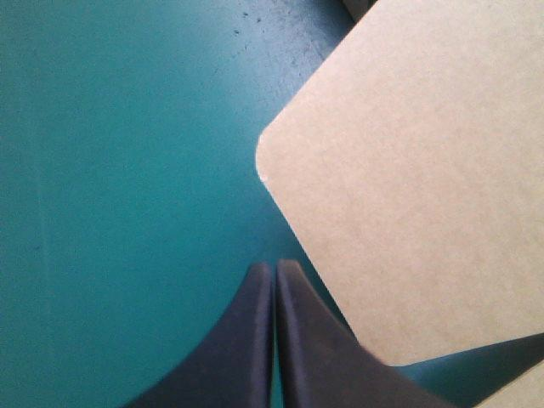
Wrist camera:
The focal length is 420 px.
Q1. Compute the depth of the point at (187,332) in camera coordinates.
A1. 26.4 cm

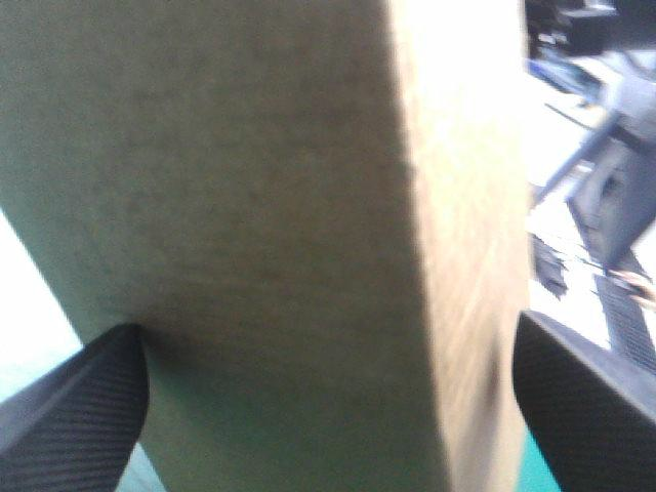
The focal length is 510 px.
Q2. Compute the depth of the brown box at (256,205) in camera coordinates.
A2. 8.4 cm

